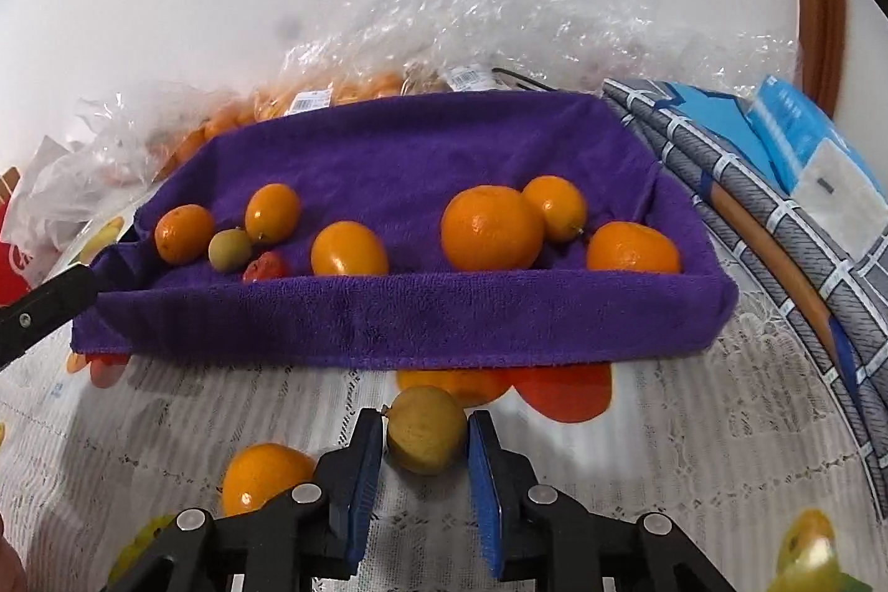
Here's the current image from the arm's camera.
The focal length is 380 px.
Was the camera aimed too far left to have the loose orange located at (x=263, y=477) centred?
no
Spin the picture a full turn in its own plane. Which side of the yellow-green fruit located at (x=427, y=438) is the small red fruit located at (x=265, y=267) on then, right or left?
left
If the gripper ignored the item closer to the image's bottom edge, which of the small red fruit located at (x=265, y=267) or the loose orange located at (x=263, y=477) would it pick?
the small red fruit
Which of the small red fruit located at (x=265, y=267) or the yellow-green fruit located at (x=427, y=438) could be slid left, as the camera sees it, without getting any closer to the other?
the small red fruit
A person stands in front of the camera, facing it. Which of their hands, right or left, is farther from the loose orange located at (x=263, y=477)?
left
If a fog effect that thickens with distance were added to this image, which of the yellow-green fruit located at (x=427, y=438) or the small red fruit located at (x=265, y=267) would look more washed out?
the small red fruit
